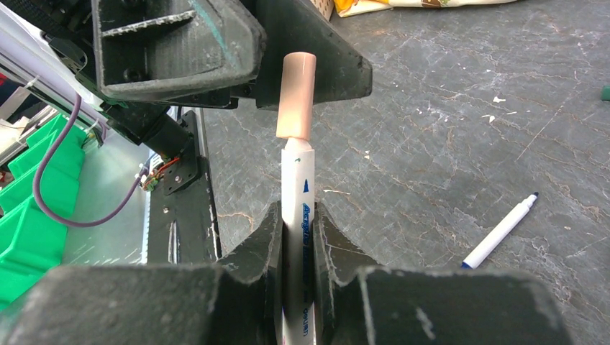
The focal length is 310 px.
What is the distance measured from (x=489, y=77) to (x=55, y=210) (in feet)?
2.46

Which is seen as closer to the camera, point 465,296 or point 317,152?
point 465,296

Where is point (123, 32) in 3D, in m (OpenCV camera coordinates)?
(-0.069, -0.054, 0.118)

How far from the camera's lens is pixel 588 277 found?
208mm

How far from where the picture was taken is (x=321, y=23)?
130 millimetres

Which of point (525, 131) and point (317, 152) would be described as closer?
point (525, 131)

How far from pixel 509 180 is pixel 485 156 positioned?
0.03m

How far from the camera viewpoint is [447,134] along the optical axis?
0.32 m

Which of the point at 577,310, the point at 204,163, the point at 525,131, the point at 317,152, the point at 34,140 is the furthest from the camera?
the point at 34,140

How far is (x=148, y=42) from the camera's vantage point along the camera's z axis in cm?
12.5

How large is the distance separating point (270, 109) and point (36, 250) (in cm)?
57.5

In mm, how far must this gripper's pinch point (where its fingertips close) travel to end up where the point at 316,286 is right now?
51

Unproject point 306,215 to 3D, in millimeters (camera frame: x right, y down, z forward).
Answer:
(1, 16, 115)

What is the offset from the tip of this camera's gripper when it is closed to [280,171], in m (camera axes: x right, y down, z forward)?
(-0.029, -0.019, 0.260)

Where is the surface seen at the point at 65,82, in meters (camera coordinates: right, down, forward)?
(-0.528, -0.203, 0.684)

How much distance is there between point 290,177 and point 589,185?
25.5cm

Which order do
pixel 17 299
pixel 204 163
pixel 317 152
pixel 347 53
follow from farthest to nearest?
pixel 17 299 → pixel 204 163 → pixel 317 152 → pixel 347 53

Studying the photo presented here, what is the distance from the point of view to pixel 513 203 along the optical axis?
0.25 m

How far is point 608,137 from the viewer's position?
248 mm

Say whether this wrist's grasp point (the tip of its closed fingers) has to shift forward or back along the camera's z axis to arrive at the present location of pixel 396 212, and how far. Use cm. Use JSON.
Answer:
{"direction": "forward", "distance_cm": 15.0}

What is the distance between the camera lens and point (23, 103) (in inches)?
51.04

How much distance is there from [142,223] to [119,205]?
10.6cm

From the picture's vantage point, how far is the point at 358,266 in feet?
0.25

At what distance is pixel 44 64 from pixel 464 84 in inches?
31.35

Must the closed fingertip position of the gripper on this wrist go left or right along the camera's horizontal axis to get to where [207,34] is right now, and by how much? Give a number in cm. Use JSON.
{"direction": "left", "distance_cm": 2.9}

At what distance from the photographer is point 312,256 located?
11.6cm

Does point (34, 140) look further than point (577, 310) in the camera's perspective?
Yes
